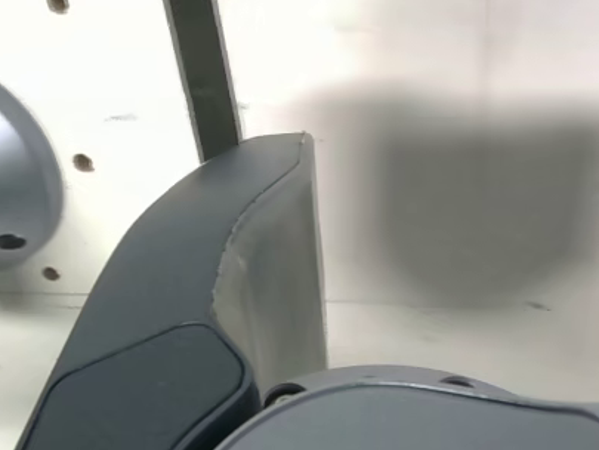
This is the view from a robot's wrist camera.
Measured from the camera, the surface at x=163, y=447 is 6.3 cm away.
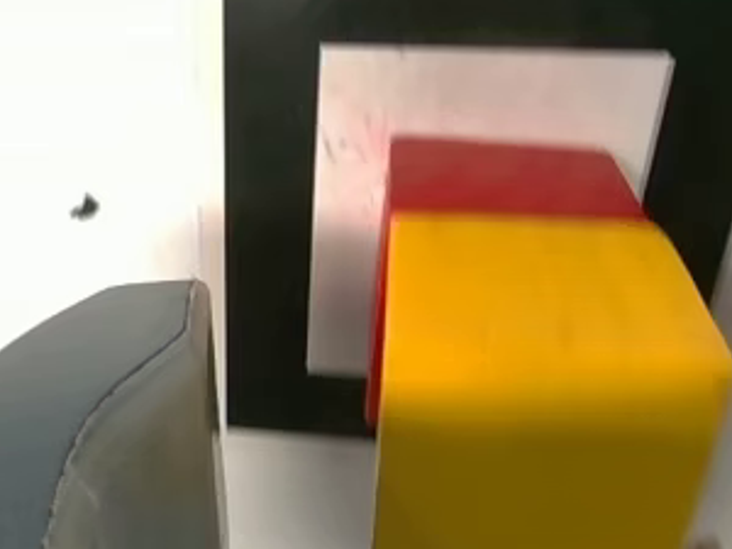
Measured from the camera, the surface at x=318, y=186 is 19.3 cm away.
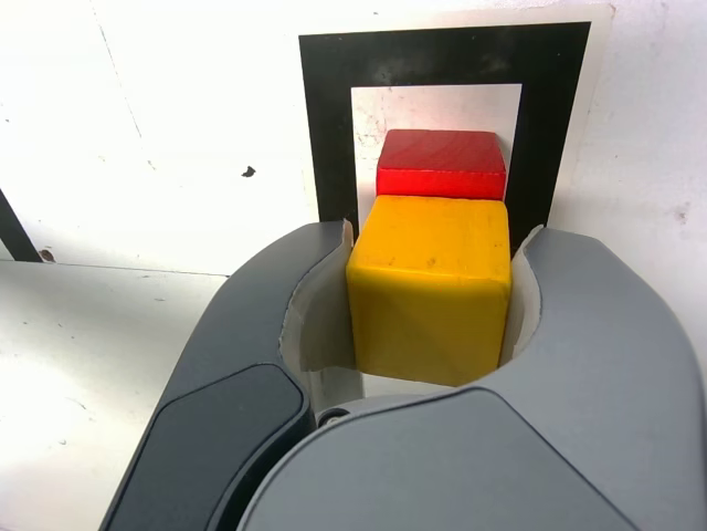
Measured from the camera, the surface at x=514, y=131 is 16.0 cm away.
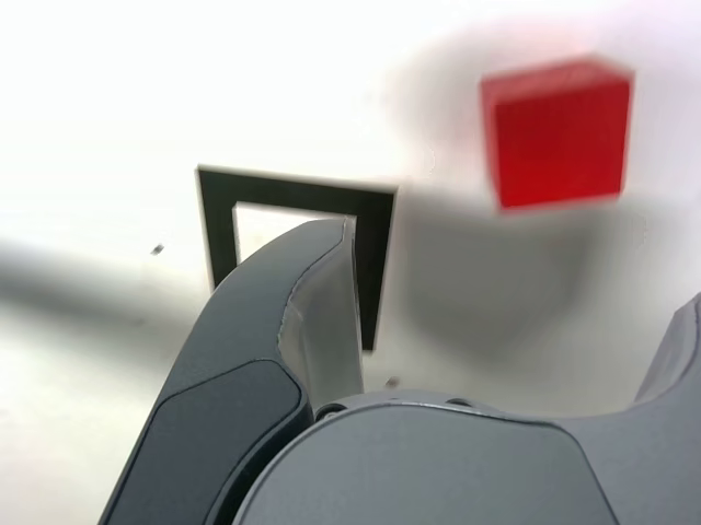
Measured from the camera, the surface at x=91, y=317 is 28.0 cm away.
